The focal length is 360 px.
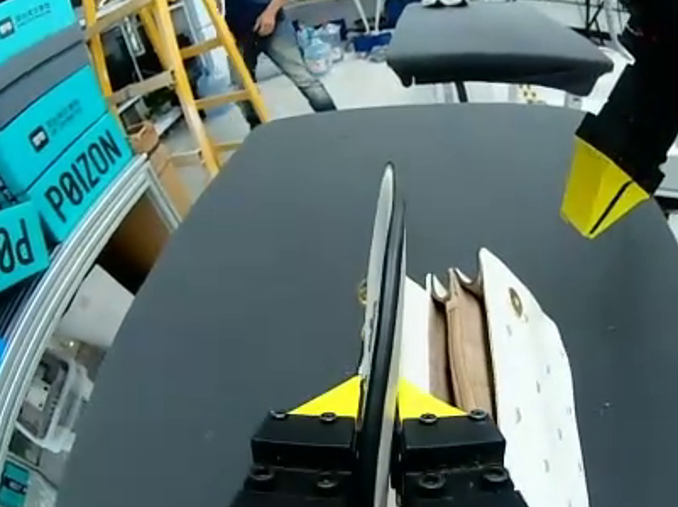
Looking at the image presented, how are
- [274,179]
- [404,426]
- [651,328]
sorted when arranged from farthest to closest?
[274,179] > [651,328] > [404,426]

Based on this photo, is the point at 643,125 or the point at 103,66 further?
the point at 103,66

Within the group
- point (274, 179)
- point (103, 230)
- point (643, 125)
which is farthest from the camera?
point (103, 230)

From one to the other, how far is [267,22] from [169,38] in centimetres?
80.5

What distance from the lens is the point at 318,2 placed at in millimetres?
3901

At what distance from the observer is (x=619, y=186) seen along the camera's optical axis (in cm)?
12.7

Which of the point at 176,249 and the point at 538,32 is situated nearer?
the point at 176,249

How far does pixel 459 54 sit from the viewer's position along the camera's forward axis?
886mm

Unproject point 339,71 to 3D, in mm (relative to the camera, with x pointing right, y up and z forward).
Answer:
(-41, 2028, 3647)

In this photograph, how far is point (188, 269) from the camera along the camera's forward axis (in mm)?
459

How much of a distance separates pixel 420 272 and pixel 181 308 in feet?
0.946

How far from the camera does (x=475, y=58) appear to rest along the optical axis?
0.871 metres

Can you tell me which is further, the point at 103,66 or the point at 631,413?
the point at 103,66

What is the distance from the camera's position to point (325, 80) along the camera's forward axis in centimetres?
351.9

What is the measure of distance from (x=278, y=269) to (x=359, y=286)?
105mm

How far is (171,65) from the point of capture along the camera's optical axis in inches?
44.91

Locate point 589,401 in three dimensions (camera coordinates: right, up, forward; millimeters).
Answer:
(206, -126, 227)

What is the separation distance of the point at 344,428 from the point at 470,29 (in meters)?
1.411

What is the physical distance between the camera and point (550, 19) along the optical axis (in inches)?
45.50

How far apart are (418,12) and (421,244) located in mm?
1652

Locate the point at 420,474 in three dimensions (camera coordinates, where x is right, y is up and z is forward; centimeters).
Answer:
(1.8, -5.1, 7.0)

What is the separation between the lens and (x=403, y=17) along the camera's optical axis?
1.413 m

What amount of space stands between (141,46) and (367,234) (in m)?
4.023
